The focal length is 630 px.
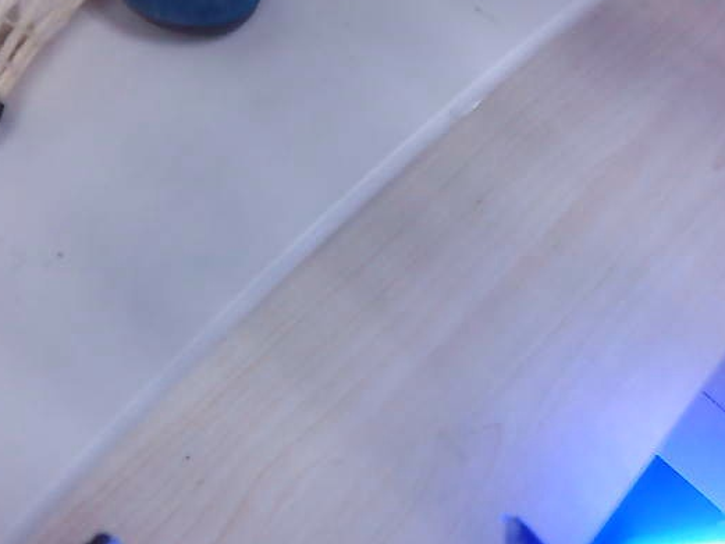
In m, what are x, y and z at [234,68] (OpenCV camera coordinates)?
(-0.048, -0.075, 0.239)

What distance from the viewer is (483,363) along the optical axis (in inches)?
10.61

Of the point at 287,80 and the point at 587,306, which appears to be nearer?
the point at 287,80

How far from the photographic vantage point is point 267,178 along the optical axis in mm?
225

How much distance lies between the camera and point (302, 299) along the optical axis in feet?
0.89

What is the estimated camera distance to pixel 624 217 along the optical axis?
300mm

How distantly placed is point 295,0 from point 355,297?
121mm

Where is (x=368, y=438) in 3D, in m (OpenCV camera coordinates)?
(0.002, 0.068, 0.254)

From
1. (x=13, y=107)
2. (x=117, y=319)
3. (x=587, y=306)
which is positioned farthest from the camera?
(x=587, y=306)

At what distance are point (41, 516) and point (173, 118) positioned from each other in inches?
5.37

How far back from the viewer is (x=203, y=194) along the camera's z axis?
221 mm

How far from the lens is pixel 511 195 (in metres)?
0.30

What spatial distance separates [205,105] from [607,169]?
192 millimetres

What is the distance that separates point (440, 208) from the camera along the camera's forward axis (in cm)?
29.2

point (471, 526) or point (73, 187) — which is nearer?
point (73, 187)

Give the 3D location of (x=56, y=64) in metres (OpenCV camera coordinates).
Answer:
(-0.110, -0.074, 0.232)

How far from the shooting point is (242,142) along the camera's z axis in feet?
0.75

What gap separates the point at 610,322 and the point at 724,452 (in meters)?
0.88

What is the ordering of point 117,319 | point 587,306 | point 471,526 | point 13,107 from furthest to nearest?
1. point 587,306
2. point 471,526
3. point 13,107
4. point 117,319

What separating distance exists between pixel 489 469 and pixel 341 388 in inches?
2.70

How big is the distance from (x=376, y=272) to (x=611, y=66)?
170mm

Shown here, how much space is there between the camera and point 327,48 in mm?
246

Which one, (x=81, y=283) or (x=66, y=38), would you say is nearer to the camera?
(x=81, y=283)
